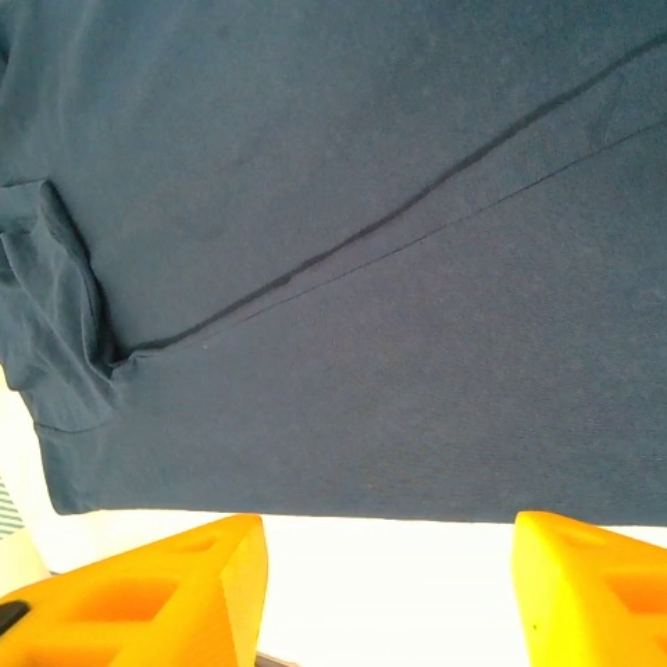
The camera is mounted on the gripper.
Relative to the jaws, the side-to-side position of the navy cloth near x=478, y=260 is 3.2cm right.
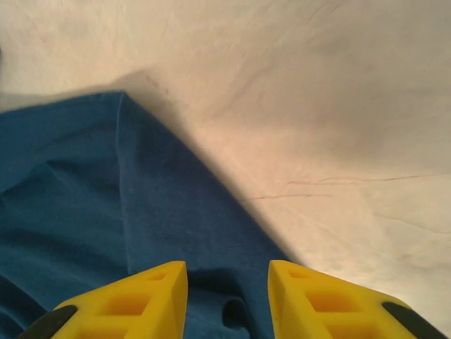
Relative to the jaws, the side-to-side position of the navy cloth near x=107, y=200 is 7.7cm left.
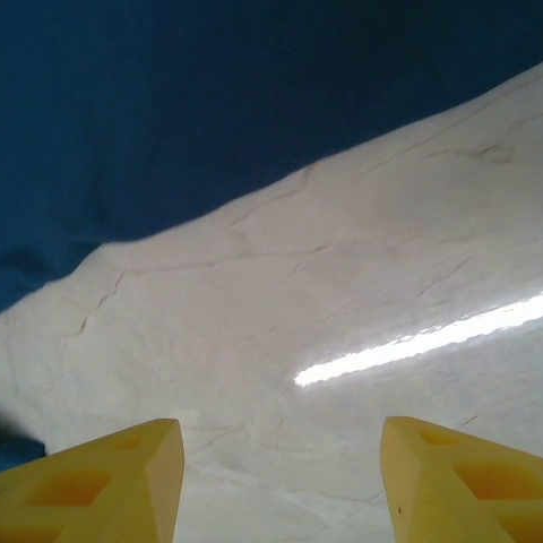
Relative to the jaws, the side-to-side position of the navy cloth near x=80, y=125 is 7.3cm left.
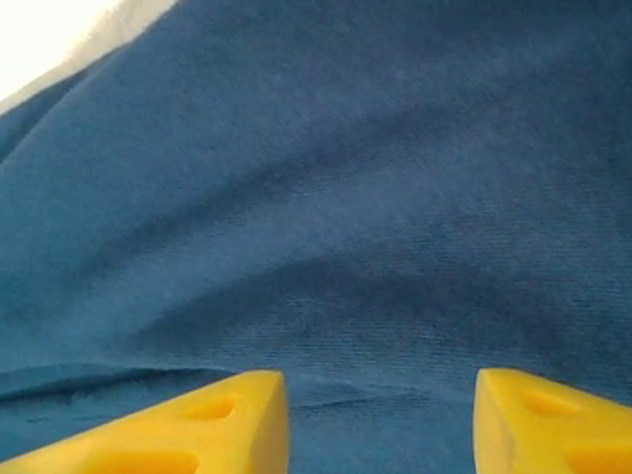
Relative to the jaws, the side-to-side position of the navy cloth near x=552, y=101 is 2.8cm right.
